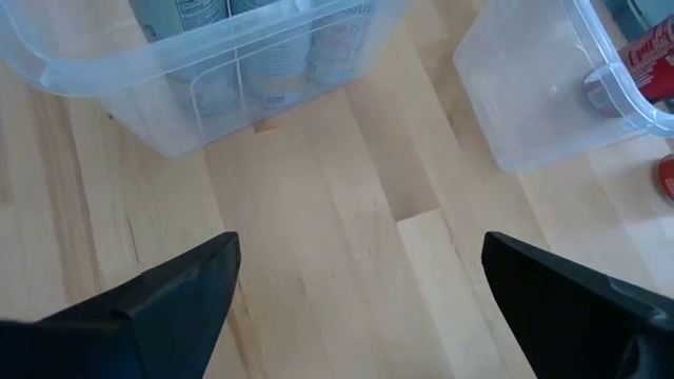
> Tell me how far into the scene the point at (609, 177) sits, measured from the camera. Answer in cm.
36.7 centimetres.
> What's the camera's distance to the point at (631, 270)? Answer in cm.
34.1 centimetres.
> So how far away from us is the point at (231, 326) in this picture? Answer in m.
0.262 metres.
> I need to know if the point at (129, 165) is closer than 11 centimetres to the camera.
No.
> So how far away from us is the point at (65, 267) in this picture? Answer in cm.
25.2 centimetres.
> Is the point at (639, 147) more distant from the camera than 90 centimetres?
No.
